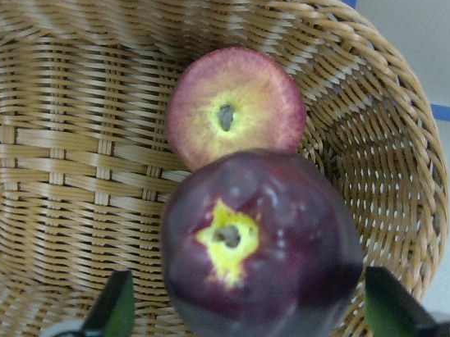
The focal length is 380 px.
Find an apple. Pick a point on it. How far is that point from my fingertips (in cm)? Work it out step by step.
Where the fingertips would meet: at (246, 277), depth ≈ 16.0 cm
Apple: at (261, 248), depth ≈ 14.3 cm
Ahead = object depth - fingertip depth = 14.3 - 16.0 = -1.7 cm
Right of the fingertips ≈ 0.4 cm
Down from the fingertips ≈ -1.7 cm
Total distance = √(ahead² + right² + down²) = √((-1.7)² + 0.4² + (-1.7)²) = 2.4 cm
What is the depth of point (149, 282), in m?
0.26
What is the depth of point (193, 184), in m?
0.16
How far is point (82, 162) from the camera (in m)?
0.25
